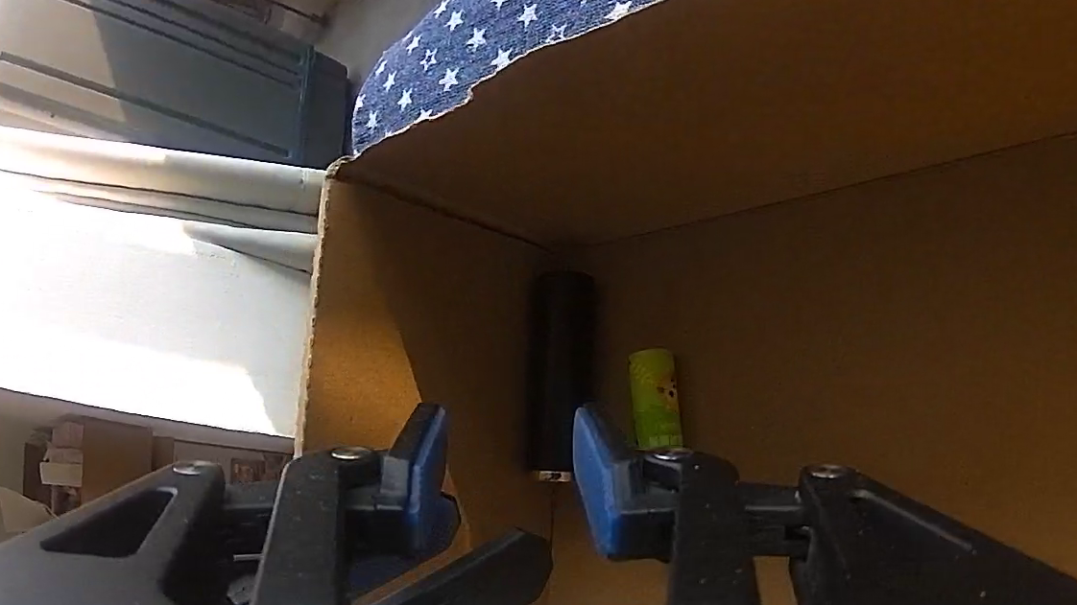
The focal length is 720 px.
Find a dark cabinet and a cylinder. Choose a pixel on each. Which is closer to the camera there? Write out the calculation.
Dark cabinet: at (140, 70), depth ≈ 120.1 cm
Cylinder: at (562, 377), depth ≈ 27.9 cm
Compare the depths: 27.9 < 120.1
Closer: cylinder
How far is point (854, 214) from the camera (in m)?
0.223
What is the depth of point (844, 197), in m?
0.227
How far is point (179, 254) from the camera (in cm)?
110.5
